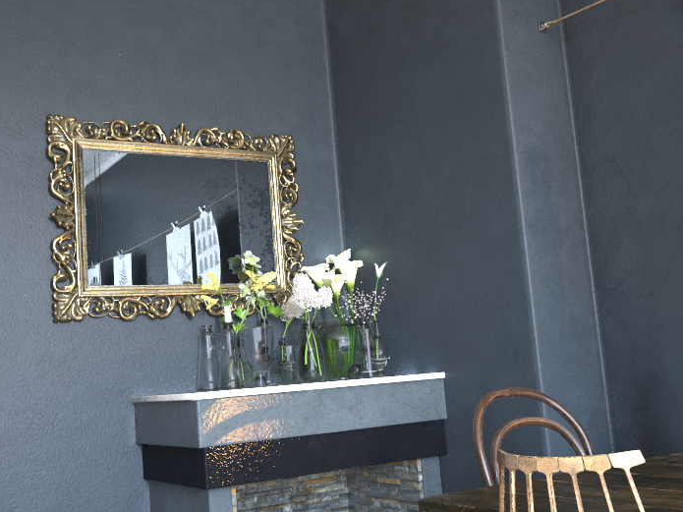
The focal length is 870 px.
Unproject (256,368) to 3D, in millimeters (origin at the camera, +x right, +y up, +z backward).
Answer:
(-324, -425, -3299)

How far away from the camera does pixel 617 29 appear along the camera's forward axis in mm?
2953

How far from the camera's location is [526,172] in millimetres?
2953

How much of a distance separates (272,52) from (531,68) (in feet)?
4.08

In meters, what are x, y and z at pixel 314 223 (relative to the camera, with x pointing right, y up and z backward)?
(-0.12, 0.14, -3.78)

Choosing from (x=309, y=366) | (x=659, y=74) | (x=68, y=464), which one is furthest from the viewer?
(x=309, y=366)

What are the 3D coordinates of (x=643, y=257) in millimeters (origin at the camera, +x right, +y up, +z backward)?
(983, -6, -2863)

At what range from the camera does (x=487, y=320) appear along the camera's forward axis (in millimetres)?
3049

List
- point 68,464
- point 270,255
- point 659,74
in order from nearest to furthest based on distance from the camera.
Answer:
point 659,74
point 68,464
point 270,255

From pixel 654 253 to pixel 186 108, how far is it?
1.88 metres

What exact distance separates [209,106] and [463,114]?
3.55ft

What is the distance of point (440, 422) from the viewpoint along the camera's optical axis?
3.24 metres

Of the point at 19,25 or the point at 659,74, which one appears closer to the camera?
the point at 659,74

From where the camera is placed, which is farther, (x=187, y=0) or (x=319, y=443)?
(x=187, y=0)

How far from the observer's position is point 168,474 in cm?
299

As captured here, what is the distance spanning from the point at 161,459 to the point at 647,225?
183cm

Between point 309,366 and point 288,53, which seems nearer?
point 309,366

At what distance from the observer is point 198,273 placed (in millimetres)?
3428

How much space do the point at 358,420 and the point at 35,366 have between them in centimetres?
115

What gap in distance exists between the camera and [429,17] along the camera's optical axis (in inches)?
131

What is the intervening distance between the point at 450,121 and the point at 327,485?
1545 millimetres

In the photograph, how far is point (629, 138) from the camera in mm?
2910

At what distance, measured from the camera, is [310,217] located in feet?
12.4
